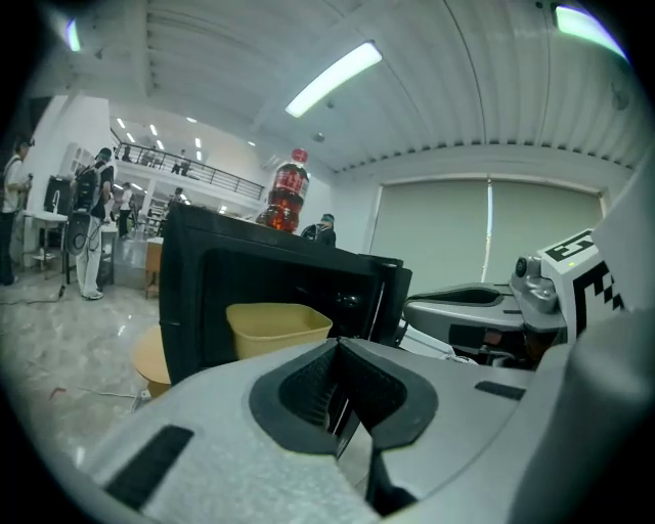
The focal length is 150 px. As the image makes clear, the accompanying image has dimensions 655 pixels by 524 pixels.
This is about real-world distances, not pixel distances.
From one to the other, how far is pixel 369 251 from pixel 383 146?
5.603 ft

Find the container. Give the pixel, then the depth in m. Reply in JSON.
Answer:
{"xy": [273, 325], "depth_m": 0.272}

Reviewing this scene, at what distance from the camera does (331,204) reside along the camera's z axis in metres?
3.147

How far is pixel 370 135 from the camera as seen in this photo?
1847mm

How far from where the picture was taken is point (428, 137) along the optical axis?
1544 millimetres

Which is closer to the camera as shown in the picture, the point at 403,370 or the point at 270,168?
the point at 403,370

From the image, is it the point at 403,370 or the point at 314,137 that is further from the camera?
the point at 314,137

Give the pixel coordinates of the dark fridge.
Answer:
[184, 298]

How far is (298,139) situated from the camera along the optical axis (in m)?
2.211

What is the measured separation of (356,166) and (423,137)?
4.580 ft

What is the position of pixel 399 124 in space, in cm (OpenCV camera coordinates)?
(87.6, -175.3, 149.6)

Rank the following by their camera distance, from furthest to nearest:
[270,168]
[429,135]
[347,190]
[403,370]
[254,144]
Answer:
[270,168], [347,190], [254,144], [429,135], [403,370]

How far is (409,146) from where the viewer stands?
1.848 metres

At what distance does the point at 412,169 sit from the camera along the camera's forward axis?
2004 millimetres

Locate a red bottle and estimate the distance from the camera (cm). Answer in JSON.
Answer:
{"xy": [287, 188], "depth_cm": 22.1}

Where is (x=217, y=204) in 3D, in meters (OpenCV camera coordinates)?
(-3.426, -1.723, 3.904)

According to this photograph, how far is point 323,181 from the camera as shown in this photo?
9.977 ft

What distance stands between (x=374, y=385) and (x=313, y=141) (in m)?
3.014

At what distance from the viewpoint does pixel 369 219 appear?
2.503 m

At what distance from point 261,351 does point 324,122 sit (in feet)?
8.566
